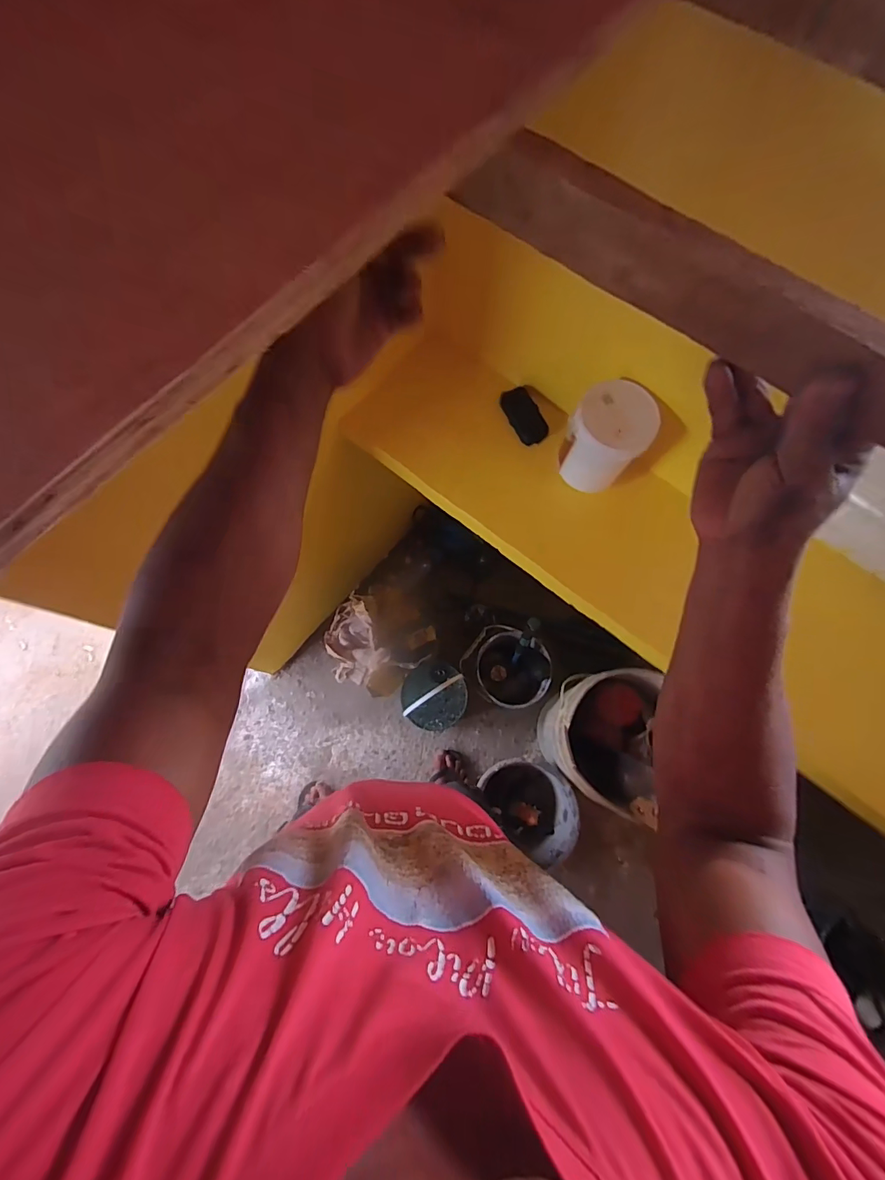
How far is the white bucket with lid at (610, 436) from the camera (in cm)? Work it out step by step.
Edge pixels: (647, 390), (560, 477)
True size across the line of sight ≈ 19.0 cm
Apparent size = √((647 - 560)² + (477 - 390)²) = 123 px
Focal length ≈ 450 px
Distance = focal length × true size / apparent size = 450 × 19.0 / 123 = 69.5 cm
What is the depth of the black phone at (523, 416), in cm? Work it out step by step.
Edge pixels: (509, 389), (539, 444)
True size across the line of sight ≈ 11.1 cm
Apparent size = √((539 - 509)² + (444 - 389)²) = 63 px
Distance = focal length × true size / apparent size = 450 × 11.1 / 63 = 79.3 cm
